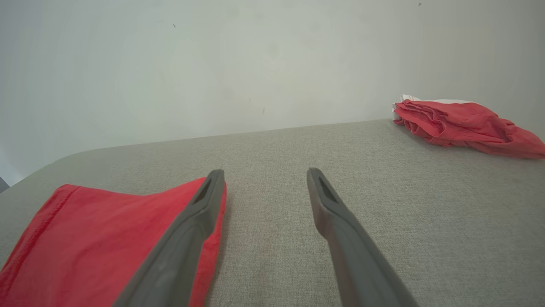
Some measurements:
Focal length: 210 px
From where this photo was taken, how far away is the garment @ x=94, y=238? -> 0.192m
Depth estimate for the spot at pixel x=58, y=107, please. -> 0.659m
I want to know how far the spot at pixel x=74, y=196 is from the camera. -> 0.249m
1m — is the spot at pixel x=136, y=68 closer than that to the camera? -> yes
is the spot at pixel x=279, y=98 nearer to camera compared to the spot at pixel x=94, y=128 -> yes
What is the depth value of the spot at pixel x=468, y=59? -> 0.495m
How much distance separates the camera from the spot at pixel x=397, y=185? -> 0.244m
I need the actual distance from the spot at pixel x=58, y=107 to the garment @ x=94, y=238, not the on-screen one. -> 0.757m
